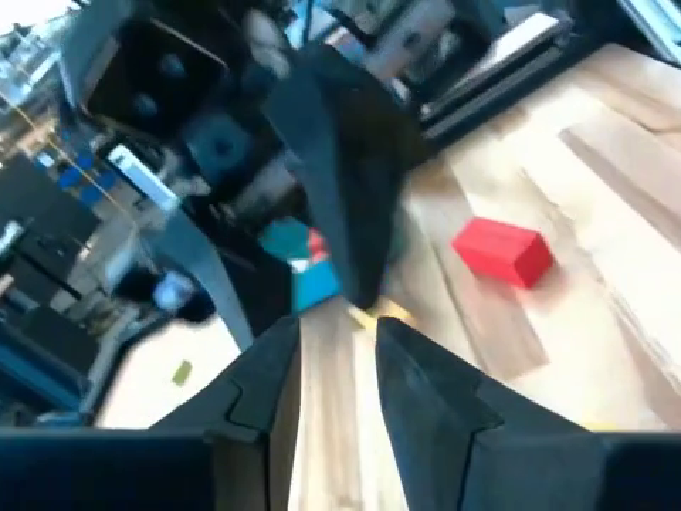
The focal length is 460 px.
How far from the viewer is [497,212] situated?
393 mm

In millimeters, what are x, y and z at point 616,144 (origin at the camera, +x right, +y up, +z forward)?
(207, 84, 365)

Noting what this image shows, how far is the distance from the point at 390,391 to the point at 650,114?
1.231ft

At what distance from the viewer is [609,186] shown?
1.117ft

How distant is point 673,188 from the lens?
30.7 cm

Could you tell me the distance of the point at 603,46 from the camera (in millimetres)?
465

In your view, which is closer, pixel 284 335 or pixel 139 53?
pixel 284 335

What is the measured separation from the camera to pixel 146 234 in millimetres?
179

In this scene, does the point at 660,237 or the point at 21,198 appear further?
the point at 21,198

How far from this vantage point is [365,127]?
0.151 meters

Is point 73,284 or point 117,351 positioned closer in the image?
point 117,351

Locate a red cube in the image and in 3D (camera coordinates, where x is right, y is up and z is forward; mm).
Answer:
(504, 254), at (108, 0, 317)

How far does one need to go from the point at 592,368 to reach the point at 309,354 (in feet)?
0.744

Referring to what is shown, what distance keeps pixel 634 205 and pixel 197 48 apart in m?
0.292

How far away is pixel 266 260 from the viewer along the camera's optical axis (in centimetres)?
18.1

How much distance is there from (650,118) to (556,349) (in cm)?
20.7

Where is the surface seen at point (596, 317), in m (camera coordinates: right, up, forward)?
(0.147, -0.036, 0.277)

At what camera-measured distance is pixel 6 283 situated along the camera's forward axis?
3.358 m
